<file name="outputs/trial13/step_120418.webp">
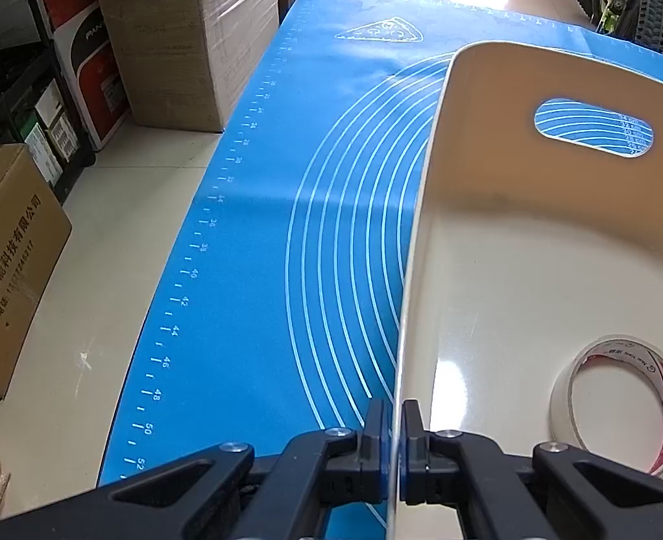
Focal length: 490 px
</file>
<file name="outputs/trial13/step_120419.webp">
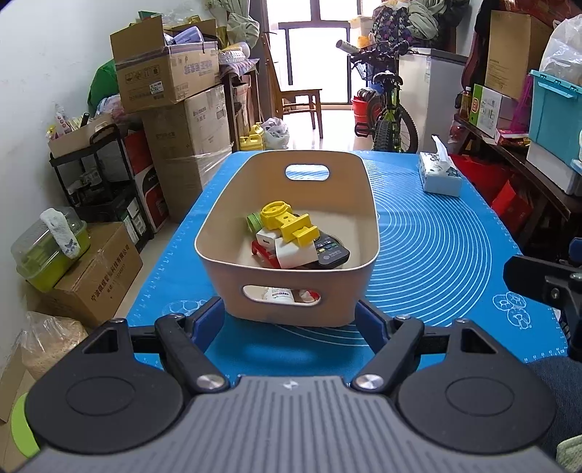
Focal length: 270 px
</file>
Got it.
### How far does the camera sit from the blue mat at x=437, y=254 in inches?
Roughly 16.0 inches from the viewpoint.

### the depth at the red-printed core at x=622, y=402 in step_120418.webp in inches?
Somewhere near 9.0 inches.

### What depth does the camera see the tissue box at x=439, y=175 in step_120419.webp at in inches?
Its depth is about 20.9 inches.

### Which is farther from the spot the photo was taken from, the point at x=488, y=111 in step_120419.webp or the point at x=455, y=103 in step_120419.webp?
I think the point at x=455, y=103 in step_120419.webp.

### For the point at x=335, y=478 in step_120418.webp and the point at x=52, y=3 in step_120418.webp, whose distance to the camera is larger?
That would be the point at x=52, y=3 in step_120418.webp.

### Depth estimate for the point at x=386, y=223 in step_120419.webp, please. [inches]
Its depth is about 19.0 inches.

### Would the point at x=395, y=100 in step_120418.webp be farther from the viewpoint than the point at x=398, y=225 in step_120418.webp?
Yes

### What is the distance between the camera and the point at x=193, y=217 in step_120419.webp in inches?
Somewhere near 21.0 inches.

